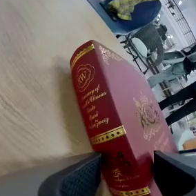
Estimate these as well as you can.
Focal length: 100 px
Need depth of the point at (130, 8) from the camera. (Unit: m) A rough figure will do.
0.66 m.
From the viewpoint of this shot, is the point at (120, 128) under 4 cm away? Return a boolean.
False
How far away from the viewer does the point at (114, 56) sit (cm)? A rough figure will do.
13 cm.
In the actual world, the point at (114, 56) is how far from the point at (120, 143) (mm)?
102 mm.
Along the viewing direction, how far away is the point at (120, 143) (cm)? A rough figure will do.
9 cm.
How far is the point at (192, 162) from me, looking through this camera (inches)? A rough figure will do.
2 in.
